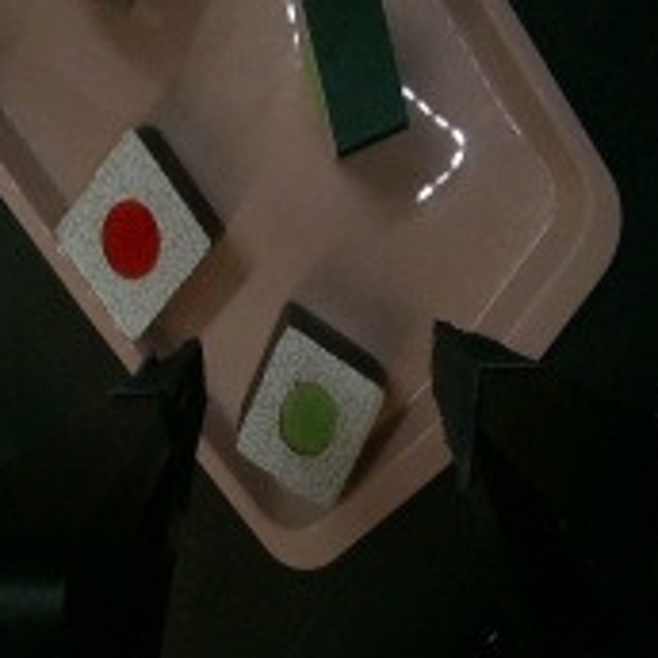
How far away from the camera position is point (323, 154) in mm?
206

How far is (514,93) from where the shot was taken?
19.7cm

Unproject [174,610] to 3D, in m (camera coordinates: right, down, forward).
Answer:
(-0.063, 0.086, 0.243)

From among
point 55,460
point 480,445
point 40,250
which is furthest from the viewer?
point 40,250

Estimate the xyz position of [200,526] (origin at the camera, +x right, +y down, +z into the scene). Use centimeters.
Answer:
(-5.0, 5.8, 23.4)

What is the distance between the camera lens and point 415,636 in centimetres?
24.5

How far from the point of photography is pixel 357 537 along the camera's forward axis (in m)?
0.226

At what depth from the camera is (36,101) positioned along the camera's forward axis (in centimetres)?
20.2

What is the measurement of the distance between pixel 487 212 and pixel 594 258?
3.7 cm

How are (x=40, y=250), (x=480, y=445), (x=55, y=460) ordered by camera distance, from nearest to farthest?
(x=55, y=460) → (x=480, y=445) → (x=40, y=250)

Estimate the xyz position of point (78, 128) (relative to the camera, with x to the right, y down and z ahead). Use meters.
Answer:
(-0.089, -0.053, 0.204)

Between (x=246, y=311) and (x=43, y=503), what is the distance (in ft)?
0.462

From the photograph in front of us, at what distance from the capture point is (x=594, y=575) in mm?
113

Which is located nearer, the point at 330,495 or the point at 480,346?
the point at 480,346

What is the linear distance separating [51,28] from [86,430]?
146 millimetres

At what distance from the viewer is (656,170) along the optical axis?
210 millimetres

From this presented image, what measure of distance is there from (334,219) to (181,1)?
7.6 cm

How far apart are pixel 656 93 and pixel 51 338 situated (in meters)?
0.224

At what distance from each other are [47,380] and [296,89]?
0.405 ft

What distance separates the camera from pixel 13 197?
0.648 ft

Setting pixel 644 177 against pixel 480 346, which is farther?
pixel 644 177

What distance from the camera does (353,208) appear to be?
0.689 feet

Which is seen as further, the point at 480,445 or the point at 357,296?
the point at 357,296
